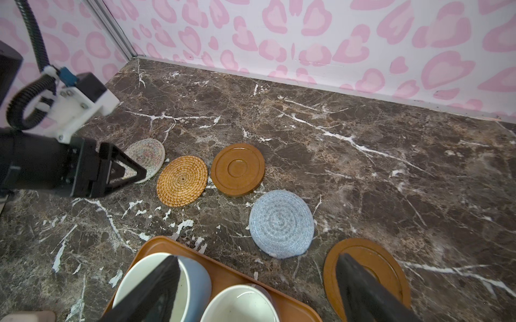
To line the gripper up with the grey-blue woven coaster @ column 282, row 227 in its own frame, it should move 1.8 inches right and 5.4 inches down.
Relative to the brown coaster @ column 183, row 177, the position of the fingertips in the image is lower.
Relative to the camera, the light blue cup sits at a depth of 7.6 inches.
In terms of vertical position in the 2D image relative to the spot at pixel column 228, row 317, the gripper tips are further up.
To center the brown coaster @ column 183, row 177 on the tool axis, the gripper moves 5.7 inches left and 4.2 inches down.
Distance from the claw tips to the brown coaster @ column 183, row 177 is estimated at 12.3 inches.
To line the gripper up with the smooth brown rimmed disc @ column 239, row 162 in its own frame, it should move 1.2 inches left and 3.1 inches down.
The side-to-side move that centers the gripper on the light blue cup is 2.6 inches left.
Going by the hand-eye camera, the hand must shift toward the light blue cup down.
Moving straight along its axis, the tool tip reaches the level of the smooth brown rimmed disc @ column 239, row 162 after 10.4 inches.
